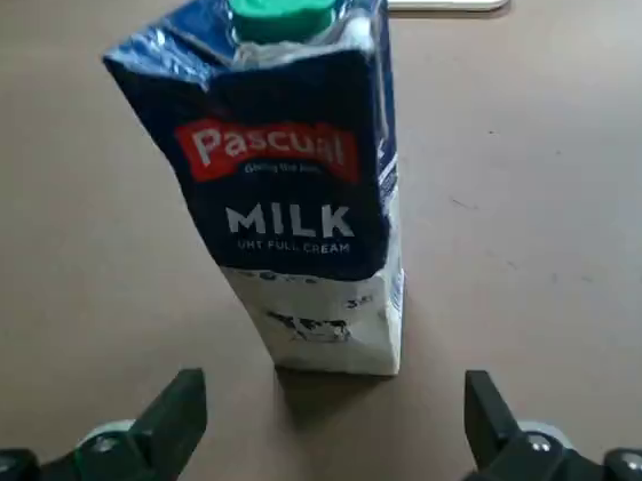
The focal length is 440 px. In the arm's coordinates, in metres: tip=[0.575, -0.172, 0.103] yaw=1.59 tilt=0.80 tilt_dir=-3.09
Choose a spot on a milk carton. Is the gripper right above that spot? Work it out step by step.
Milk carton: pixel (295, 173)
Going straight down, the gripper lands at: (355, 441)
Offset right in the picture ≈ -0.008 m
Offset up in the picture ≈ 0.041 m
Picture right, in the arm's axes = (cos(yaw), sin(yaw)) = (cos(1.59), sin(1.59)) = (-0.019, 1.000)
Picture up, in the arm's axes = (-sin(yaw), cos(yaw)) = (-1.000, -0.019)
Move = offset right × picture right + offset up × picture up = -0.008 × (-0.019, 1.000) + 0.041 × (-1.000, -0.019) = (-0.041, -0.009) m
Goal = tip + move = (0.575, -0.172) + (-0.041, -0.009) = (0.534, -0.181) m
Length of the move = √((-0.041)² + (-0.009)²) = 0.042 m
Lined up (within 0.02 m)? 0.042 ≥ 0.02, so no
